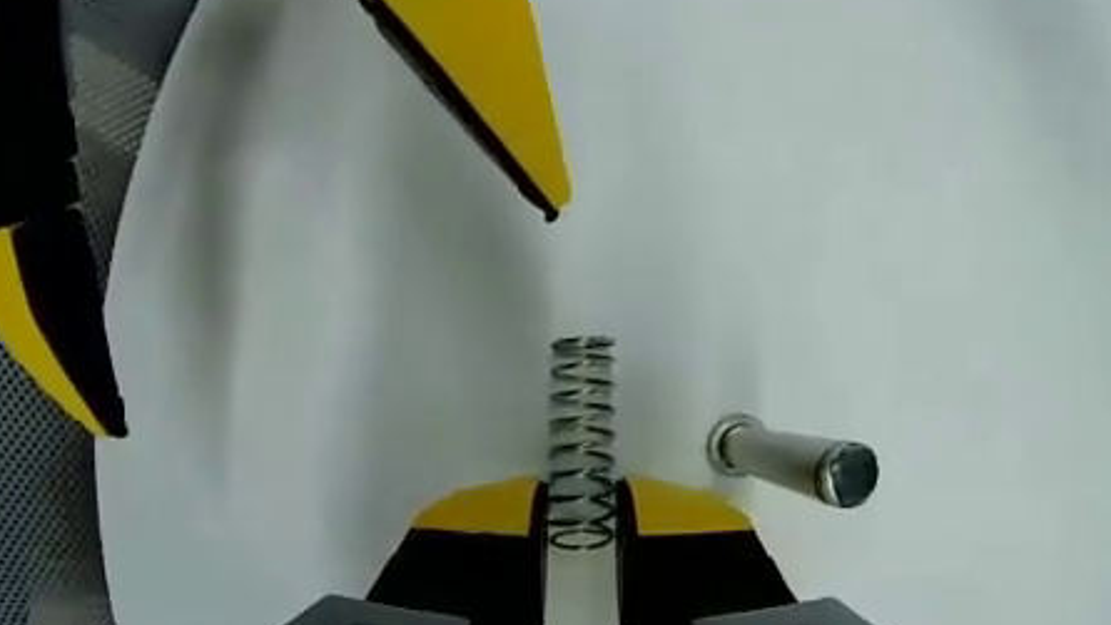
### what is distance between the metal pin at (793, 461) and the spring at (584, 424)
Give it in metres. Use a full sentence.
The 3D distance between the metal pin at (793, 461) and the spring at (584, 424) comes to 0.055 m.

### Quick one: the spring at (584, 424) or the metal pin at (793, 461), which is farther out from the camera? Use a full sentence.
From the camera's viewpoint, the farther of the metal pin at (793, 461) and the spring at (584, 424) is the spring.

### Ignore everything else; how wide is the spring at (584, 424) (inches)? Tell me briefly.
For the spring at (584, 424), the width is 0.6 in.

